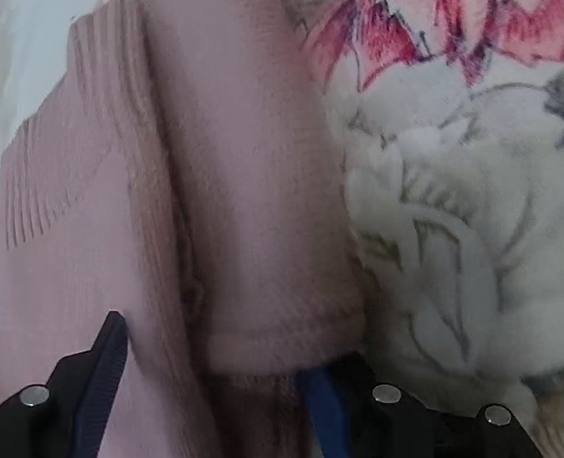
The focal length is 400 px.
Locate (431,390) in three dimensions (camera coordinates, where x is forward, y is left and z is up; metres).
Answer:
(0.083, -0.037, -0.037)

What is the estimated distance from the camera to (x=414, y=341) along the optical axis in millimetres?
88

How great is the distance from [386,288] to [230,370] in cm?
4.5

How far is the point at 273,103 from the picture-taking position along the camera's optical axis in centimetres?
9.7

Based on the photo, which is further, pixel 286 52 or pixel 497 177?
pixel 286 52

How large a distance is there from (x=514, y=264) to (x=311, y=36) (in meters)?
0.085

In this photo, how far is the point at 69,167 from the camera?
14.7 cm

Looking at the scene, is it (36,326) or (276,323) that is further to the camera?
(36,326)

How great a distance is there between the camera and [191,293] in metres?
0.111

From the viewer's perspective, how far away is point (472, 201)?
0.080m

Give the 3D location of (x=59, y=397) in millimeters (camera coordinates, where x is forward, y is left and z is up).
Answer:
(71, 47, -38)

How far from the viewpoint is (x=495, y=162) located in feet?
0.248

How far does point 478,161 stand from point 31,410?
107mm

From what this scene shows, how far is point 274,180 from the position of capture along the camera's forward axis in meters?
0.095

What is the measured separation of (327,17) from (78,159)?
10.9 cm

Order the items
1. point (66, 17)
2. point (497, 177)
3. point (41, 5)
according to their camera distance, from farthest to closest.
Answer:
point (41, 5)
point (66, 17)
point (497, 177)

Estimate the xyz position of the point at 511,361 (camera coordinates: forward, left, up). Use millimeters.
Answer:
(71, -50, -28)

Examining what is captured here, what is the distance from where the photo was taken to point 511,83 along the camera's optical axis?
73 millimetres

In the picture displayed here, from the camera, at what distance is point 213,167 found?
0.348ft

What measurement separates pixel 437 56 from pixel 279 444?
0.108 meters

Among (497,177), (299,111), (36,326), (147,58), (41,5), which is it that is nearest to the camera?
(497,177)

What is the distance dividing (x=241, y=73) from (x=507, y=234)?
0.077 m

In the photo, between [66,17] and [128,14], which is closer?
[128,14]
